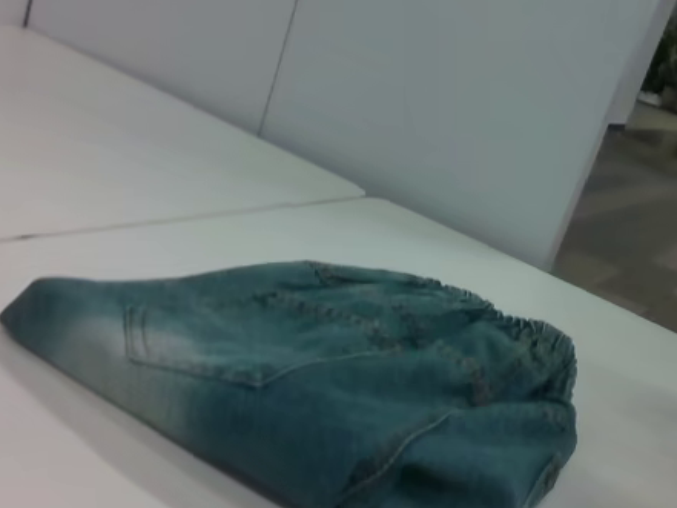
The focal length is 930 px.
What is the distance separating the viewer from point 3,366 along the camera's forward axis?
47.3cm

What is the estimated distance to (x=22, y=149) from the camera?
804 millimetres

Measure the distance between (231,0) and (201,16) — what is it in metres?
0.048

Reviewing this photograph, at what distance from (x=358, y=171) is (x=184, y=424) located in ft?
2.183

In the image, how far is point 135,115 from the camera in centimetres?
103.3

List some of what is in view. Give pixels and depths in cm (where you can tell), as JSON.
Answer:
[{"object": "shorts", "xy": [313, 382]}, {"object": "puckered waist", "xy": [536, 352]}, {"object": "counter", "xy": [52, 168], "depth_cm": 78.0}]

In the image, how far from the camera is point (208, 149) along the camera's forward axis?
3.262ft

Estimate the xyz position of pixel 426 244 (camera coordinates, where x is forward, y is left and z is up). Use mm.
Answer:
(905, -85, 9)

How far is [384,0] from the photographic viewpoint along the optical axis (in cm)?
103.9

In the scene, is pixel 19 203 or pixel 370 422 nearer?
pixel 370 422

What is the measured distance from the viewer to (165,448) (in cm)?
44.1

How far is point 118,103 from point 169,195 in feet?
0.982

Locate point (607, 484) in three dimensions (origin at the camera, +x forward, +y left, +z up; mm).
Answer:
(543, -155, -133)

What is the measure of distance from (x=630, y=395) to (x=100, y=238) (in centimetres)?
39.9

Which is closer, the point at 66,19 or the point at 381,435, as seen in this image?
the point at 381,435

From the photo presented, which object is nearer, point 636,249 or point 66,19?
point 66,19

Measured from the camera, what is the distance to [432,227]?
38.30 inches

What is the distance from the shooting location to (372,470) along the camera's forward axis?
0.420 m
